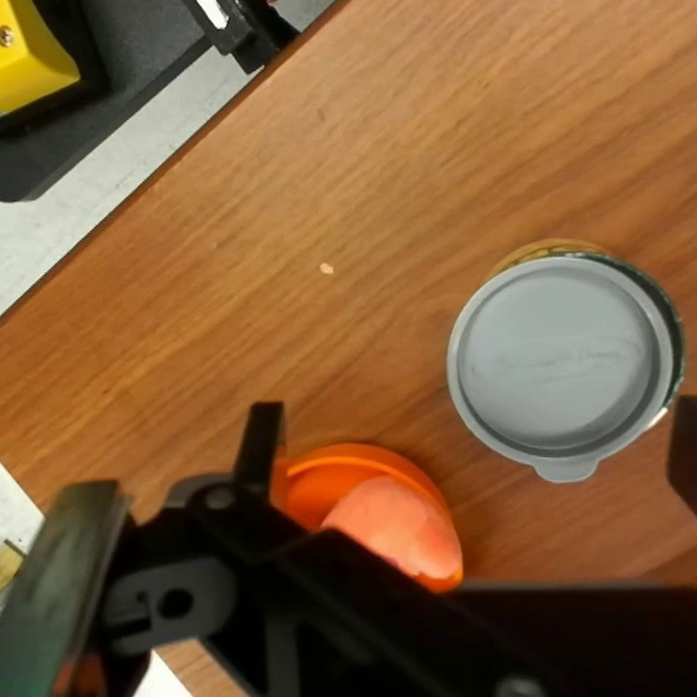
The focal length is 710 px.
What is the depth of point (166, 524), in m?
0.114
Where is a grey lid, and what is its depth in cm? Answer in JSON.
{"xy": [562, 347], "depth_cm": 22.0}
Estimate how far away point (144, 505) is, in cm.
32.8
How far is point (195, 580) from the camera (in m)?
0.104
